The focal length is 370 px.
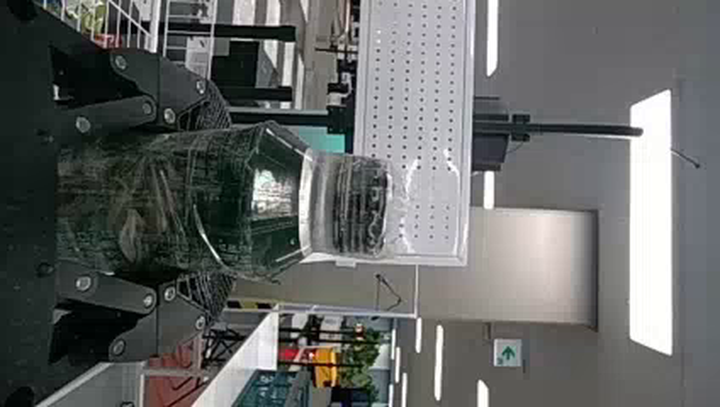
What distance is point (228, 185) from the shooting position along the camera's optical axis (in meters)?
0.115

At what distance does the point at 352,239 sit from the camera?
122mm

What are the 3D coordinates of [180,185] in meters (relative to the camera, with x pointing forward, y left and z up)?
(0.118, 0.059, 0.005)

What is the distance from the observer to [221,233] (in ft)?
0.385

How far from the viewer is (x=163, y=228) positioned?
0.121m

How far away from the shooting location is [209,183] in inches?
4.57

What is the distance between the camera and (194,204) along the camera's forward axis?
0.385ft

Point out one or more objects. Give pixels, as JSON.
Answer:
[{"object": "clear bottle", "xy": [281, 199]}]

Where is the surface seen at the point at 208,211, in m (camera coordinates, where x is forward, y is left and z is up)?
(0.117, 0.050, -0.003)

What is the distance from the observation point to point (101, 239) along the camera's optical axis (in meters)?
0.127

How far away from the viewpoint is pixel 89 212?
0.410 ft
